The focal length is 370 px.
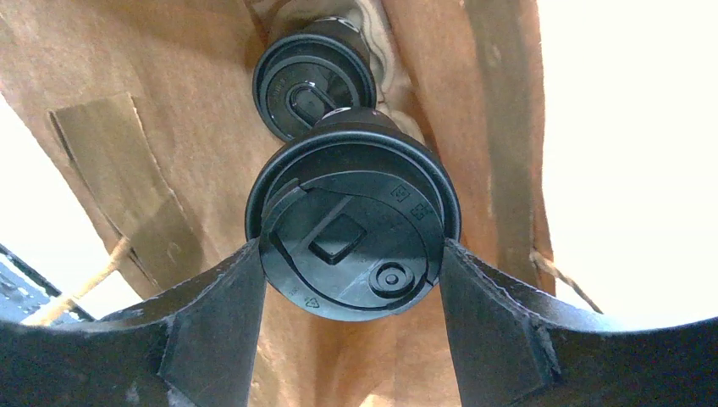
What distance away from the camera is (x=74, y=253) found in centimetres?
31.1

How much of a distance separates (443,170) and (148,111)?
200 mm

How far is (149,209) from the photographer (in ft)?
0.799

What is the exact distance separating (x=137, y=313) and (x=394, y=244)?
8.6cm

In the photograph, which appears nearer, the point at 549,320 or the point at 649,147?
the point at 549,320

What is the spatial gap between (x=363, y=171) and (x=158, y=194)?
185mm

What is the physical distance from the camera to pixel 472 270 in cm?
10.4

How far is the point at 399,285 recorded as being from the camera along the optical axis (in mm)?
145

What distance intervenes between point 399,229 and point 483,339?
5.4 cm

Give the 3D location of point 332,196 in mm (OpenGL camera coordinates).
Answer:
(-9, 3, -129)

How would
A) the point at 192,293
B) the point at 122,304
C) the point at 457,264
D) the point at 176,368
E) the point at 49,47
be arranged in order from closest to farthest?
the point at 176,368 → the point at 192,293 → the point at 457,264 → the point at 49,47 → the point at 122,304

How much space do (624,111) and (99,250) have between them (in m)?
0.462

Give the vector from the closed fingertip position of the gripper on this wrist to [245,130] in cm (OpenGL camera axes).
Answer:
(-7.8, 6.9, -10.8)

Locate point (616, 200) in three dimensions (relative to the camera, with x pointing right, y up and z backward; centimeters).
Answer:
(23.5, 0.4, -32.8)

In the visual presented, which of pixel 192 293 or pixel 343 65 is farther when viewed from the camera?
pixel 343 65

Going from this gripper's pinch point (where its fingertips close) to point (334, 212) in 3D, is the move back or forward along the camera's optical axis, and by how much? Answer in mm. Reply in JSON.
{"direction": "back", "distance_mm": 20}

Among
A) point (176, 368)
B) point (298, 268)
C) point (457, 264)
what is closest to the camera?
point (176, 368)

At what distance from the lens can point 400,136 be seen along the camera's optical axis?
0.135m

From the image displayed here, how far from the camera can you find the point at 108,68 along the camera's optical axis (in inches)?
8.39

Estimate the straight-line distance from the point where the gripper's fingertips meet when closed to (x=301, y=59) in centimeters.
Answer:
11.5

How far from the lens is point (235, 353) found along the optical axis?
10.0 centimetres

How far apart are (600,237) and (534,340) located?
0.343 metres

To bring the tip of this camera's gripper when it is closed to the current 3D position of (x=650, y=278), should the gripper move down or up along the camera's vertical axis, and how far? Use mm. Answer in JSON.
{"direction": "down", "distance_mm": 56}

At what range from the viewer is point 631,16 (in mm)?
269

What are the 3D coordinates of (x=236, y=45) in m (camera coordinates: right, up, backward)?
(-0.081, 0.107, -0.244)

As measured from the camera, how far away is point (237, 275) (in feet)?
0.348

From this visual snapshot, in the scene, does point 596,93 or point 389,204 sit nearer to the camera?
point 389,204
